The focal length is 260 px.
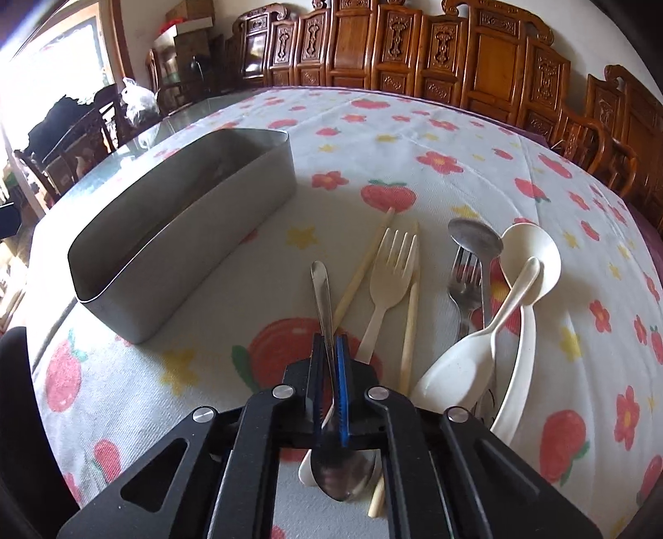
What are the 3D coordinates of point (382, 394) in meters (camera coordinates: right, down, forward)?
(0.018, 0.038, 0.078)

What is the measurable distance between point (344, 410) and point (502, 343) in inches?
4.48

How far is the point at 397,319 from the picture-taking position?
0.474 ft

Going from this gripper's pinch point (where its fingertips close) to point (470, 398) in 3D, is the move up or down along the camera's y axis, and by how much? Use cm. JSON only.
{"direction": "down", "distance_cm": 1.8}

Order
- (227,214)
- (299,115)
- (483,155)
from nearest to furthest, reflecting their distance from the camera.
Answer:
(227,214), (483,155), (299,115)

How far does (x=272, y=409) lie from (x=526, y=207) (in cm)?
29.4

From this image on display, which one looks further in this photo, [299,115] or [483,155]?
[299,115]

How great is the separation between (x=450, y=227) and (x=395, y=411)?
5.59 inches

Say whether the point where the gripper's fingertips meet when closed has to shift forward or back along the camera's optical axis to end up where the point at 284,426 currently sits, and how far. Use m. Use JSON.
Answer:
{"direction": "back", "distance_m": 0.062}

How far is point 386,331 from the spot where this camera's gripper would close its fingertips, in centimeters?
3.4

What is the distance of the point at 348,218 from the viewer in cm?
20.0

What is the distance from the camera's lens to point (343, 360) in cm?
10.0

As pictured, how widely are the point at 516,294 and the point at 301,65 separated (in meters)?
1.575

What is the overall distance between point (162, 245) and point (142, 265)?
0.056 feet

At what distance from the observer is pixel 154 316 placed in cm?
13.8

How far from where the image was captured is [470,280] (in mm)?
153

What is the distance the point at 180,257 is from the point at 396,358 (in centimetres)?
14.3

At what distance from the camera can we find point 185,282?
0.506ft

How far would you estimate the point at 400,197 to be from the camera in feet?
0.705

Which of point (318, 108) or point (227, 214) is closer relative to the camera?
point (227, 214)

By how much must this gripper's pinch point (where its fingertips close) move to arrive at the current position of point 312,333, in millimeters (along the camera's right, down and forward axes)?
(-11, -6, 13)

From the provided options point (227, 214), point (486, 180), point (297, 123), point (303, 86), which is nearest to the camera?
point (227, 214)

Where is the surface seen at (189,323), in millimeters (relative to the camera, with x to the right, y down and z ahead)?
(-93, 29, 149)

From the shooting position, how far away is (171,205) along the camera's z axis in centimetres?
22.8

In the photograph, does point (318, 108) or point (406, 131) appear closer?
point (406, 131)

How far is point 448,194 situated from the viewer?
21.7cm

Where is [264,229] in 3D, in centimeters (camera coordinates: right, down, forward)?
(-5.3, -4.1, 19.9)
